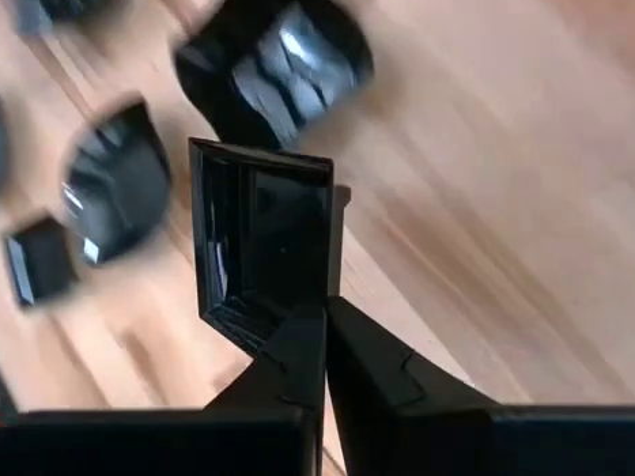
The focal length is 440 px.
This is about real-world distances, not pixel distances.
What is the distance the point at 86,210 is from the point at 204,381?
0.432 feet

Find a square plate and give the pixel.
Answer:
(259, 244)

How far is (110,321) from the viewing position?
30.0cm

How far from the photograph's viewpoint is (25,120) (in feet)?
1.064

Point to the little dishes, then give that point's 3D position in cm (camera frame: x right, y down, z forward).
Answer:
[117, 176], at (-12.3, -3.8, 26.3)

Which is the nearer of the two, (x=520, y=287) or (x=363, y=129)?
(x=520, y=287)

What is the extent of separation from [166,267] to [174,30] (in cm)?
14.9

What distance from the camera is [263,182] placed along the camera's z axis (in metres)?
0.133

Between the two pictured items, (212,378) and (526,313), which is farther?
(212,378)

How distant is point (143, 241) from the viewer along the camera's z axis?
0.893 feet

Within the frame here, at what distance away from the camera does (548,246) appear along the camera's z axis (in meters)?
0.200

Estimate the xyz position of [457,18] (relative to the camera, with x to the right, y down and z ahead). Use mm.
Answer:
(65, -102, 208)

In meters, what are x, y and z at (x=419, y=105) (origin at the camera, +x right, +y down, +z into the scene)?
(0.049, -0.064, 0.217)

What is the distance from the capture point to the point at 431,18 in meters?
0.213

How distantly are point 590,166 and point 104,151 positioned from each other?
0.840ft

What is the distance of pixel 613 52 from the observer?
18.8cm

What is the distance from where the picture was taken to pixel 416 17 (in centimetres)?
21.5

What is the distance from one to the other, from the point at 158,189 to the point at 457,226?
0.560ft

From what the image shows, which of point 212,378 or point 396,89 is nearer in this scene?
point 396,89
